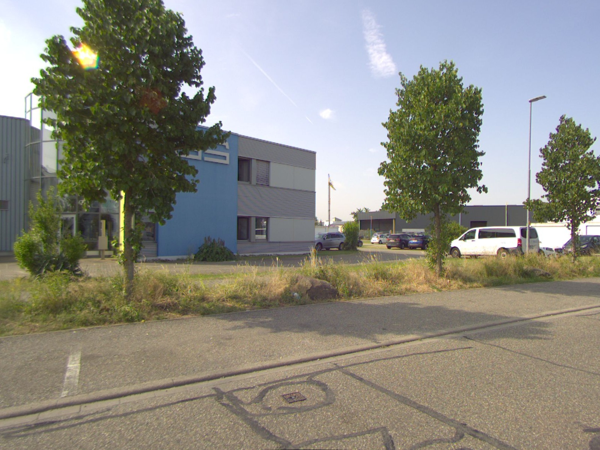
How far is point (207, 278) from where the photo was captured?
10.1 meters

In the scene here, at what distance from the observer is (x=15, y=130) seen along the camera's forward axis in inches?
878

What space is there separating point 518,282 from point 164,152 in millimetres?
10137

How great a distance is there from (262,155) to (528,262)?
15.3 metres

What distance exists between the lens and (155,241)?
18273mm

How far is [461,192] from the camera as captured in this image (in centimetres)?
1025

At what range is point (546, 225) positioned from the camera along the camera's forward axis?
145ft

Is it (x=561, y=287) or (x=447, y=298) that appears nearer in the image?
(x=447, y=298)

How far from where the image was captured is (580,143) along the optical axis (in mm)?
13886

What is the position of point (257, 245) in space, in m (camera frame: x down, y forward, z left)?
(1.19, 22.53, 2.58)

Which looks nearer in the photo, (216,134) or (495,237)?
(216,134)

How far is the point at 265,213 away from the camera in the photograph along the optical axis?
75.3ft

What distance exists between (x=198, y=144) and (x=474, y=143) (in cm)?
747

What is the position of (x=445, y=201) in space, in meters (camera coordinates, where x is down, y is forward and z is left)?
(-0.64, 10.43, -4.14)

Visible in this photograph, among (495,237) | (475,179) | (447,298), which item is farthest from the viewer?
(495,237)

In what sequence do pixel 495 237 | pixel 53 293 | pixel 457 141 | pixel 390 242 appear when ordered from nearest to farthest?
pixel 53 293, pixel 457 141, pixel 495 237, pixel 390 242

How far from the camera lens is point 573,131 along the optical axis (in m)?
13.6

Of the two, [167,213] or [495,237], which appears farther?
[495,237]

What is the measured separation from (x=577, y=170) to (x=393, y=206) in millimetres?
8629

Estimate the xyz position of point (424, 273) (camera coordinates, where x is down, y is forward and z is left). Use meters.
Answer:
(1.34, 10.46, -3.56)

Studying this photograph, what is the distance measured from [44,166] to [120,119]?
23.7 metres

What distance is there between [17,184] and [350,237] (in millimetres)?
22444

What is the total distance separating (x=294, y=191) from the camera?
81.0 ft
